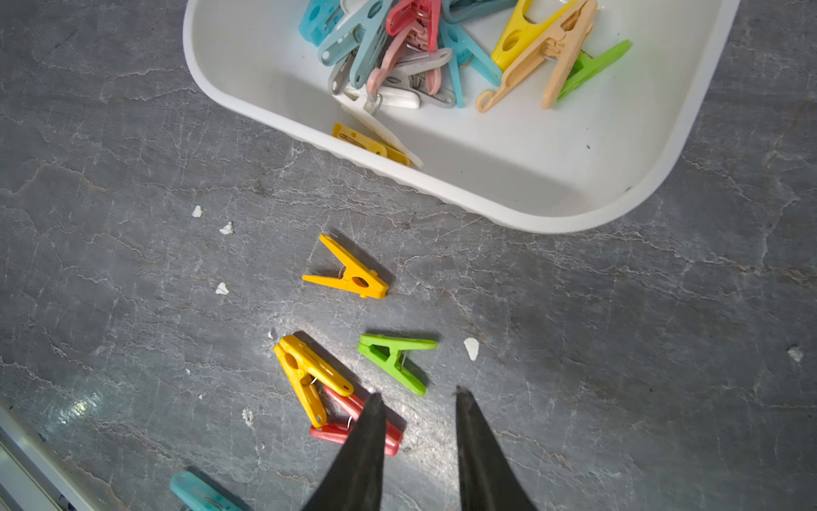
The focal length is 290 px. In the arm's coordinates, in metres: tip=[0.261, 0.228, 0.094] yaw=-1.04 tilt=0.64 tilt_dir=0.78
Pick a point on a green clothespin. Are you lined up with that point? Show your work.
Green clothespin: at (394, 360)
Going straight down, the gripper lands at: (440, 358)
Offset right in the image ≈ -0.027 m
Offset up in the image ≈ 0.000 m
Image right, in the arm's axes = (cos(yaw), sin(yaw)) = (cos(-1.04), sin(-1.04)) = (0.506, -0.862)
Image up, in the arm's axes = (-sin(yaw), cos(yaw)) = (0.862, 0.506)
Move = offset right · image right + offset up · image up = -0.027 · (0.506, -0.862) + 0.000 · (0.862, 0.506) = (-0.014, 0.023) m
New position = tip + move = (0.261, 0.228) + (-0.014, 0.023) = (0.247, 0.251) m
Length of the move = √((-0.014)² + 0.023²) = 0.027 m
Lined up (within 0.02 m)? 0.027 ≥ 0.02, so no
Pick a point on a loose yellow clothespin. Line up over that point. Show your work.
Loose yellow clothespin: at (305, 375)
Going straight down, the gripper lands at: (440, 358)
Offset right in the image ≈ -0.084 m
Offset up in the image ≈ -0.011 m
Image right, in the arm's axes = (cos(yaw), sin(yaw)) = (cos(-1.04), sin(-1.04)) = (0.506, -0.862)
Image up, in the arm's axes = (-sin(yaw), cos(yaw)) = (0.862, 0.506)
Move = offset right · image right + offset up · image up = -0.084 · (0.506, -0.862) + (-0.011) · (0.862, 0.506) = (-0.052, 0.067) m
New position = tip + move = (0.261, 0.228) + (-0.052, 0.067) = (0.209, 0.295) m
Length of the move = √((-0.052)² + 0.067²) = 0.085 m
Lined up to begin with (within 0.02 m)? 0.085 ≥ 0.02, so no
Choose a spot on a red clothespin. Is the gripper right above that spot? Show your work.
Red clothespin: at (328, 433)
Going straight down, the gripper lands at: (440, 358)
Offset right in the image ≈ -0.067 m
Offset up in the image ≈ -0.042 m
Image right, in the arm's axes = (cos(yaw), sin(yaw)) = (cos(-1.04), sin(-1.04)) = (0.506, -0.862)
Image up, in the arm's axes = (-sin(yaw), cos(yaw)) = (0.862, 0.506)
Move = offset right · image right + offset up · image up = -0.067 · (0.506, -0.862) + (-0.042) · (0.862, 0.506) = (-0.070, 0.037) m
New position = tip + move = (0.261, 0.228) + (-0.070, 0.037) = (0.191, 0.265) m
Length of the move = √((-0.070)² + 0.037²) = 0.079 m
Lined up (within 0.02 m)? 0.079 ≥ 0.02, so no
